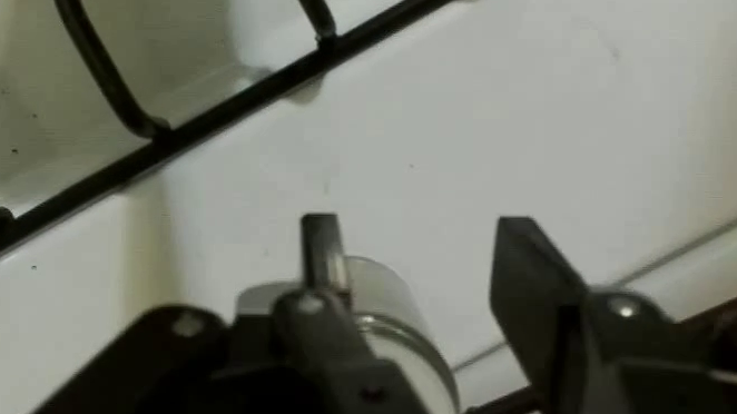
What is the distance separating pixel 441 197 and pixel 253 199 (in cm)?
5.6

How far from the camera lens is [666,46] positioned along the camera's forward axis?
247mm

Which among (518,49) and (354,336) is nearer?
(354,336)

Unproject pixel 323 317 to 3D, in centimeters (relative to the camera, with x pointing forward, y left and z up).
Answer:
(12.3, 0.7, -1.7)

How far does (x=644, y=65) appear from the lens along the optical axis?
0.811ft

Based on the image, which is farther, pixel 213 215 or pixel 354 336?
pixel 213 215

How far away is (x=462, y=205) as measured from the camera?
248 millimetres

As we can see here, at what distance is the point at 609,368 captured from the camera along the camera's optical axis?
11.2cm

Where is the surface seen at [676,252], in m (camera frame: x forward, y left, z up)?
(0.253, -0.089, -0.013)

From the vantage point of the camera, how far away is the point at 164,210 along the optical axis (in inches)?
9.56

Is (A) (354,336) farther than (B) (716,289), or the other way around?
(B) (716,289)

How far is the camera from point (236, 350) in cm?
12.3

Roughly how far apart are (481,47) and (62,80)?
0.441 ft

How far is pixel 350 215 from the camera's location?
0.808 ft

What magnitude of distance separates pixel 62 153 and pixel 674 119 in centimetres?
19.0

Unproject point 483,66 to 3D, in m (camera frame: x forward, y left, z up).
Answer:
(0.245, -0.033, 0.041)

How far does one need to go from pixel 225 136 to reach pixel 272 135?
0.01 metres

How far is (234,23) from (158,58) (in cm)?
2.7

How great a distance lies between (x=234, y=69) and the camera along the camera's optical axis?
26.0cm

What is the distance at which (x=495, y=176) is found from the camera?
24.8cm

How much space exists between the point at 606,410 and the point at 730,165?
0.16 meters
